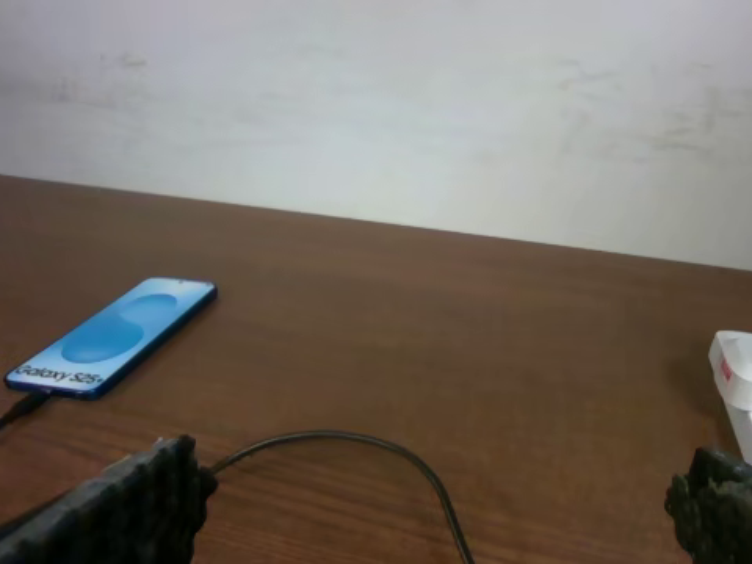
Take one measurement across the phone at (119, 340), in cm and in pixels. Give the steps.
Real size ≈ 15.7 cm
Edges: (45, 390), (206, 282)
Size in pixels = sqrt((206 - 45)^2 + (390 - 282)^2) = 194 px
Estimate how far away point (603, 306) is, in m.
0.498
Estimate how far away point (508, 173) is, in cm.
59.5
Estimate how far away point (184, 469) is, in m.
0.088
